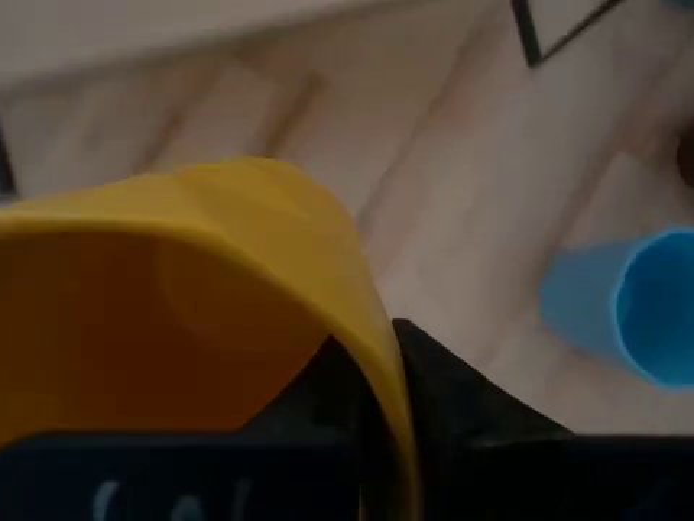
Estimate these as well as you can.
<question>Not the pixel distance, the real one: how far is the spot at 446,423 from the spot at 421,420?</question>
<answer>Best guess: 11 millimetres.</answer>
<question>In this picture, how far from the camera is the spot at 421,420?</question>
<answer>Somewhere near 74 millimetres.</answer>
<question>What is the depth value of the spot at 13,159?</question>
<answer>That's 312 millimetres.</answer>
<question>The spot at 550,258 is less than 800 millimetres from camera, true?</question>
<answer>Yes.</answer>
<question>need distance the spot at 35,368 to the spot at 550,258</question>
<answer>Approximately 336 millimetres.</answer>
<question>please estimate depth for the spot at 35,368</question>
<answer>Roughly 113 millimetres from the viewpoint.</answer>
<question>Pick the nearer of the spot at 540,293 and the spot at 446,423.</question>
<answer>The spot at 446,423 is in front.</answer>
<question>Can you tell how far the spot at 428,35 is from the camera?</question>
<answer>The camera is 345 millimetres from the spot at 428,35.</answer>
